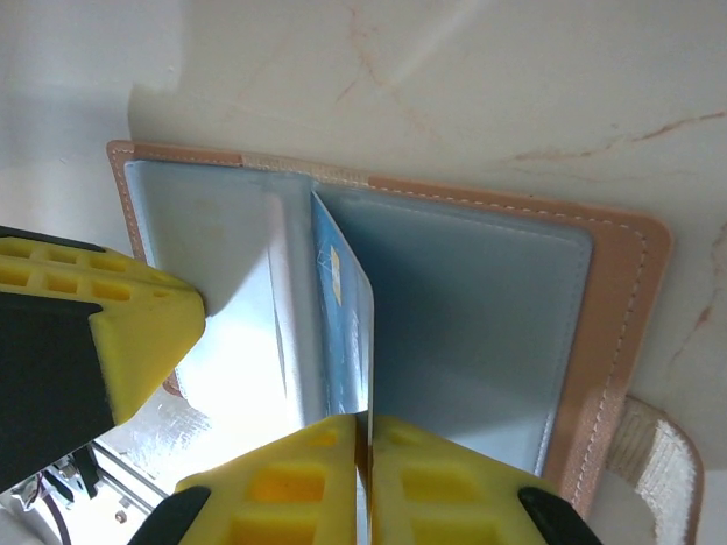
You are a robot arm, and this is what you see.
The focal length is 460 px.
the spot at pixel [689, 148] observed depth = 7.3 centimeters
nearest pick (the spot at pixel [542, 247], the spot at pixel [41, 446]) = the spot at pixel [542, 247]
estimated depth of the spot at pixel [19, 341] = 10.3 centimeters
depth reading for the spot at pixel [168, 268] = 15.2 centimeters
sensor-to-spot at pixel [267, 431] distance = 16.0 centimeters
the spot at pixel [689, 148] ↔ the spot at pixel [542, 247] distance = 2.7 centimeters
